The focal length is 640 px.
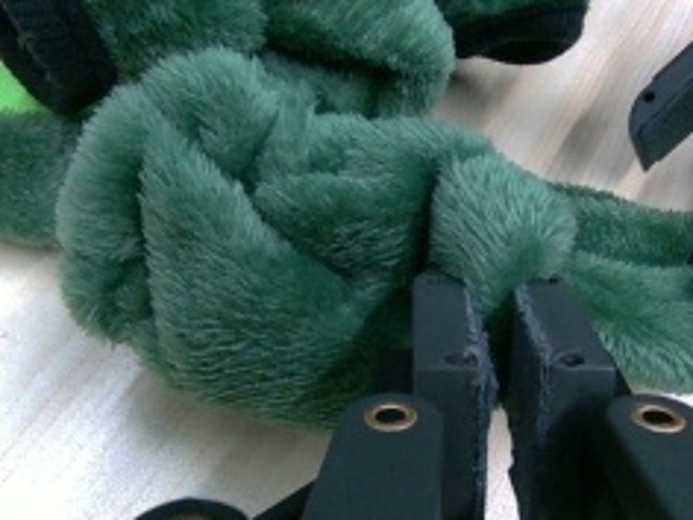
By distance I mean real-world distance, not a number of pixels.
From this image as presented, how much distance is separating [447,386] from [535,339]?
0.01 m

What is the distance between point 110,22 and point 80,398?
76mm

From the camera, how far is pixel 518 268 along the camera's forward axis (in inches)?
3.71

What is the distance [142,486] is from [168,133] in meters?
0.07

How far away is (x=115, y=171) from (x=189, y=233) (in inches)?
0.55

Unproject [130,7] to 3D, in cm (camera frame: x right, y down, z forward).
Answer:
(-4.0, -4.7, 12.6)

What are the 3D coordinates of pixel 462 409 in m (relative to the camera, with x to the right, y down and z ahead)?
(0.014, 0.018, 0.076)

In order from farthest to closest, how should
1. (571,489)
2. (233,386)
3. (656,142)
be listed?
1. (656,142)
2. (233,386)
3. (571,489)

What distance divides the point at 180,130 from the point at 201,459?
7.2cm

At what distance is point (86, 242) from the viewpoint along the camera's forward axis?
9.8 cm

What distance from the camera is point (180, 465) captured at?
13.5 cm

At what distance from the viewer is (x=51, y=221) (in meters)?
0.15

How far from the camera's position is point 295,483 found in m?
0.13

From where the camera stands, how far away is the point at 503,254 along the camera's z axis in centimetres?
9.3

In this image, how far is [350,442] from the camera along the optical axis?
6.6 cm

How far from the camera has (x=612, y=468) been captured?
6.4 centimetres

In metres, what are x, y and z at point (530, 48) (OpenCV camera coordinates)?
(0.054, -0.062, 0.183)

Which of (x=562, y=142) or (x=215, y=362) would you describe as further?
(x=562, y=142)

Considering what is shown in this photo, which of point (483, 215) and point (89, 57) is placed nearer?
point (483, 215)

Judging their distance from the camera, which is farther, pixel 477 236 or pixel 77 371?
pixel 77 371

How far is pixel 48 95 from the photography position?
0.14m

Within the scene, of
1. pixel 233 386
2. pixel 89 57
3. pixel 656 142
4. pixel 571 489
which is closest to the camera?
pixel 571 489

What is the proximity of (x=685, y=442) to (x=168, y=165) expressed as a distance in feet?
0.24
